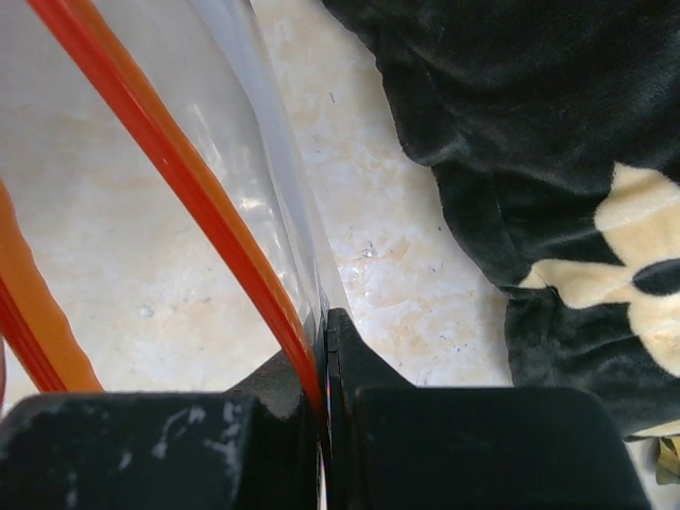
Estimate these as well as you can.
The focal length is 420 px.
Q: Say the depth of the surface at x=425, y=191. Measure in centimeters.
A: 33.1 cm
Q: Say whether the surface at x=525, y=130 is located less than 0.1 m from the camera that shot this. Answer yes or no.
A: no
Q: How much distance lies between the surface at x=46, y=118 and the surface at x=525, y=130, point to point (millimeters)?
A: 290 mm
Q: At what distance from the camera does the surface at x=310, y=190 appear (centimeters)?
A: 31.2 cm
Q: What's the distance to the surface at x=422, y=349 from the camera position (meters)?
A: 0.354 m
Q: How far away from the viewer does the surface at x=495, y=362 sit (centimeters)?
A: 37.2 cm
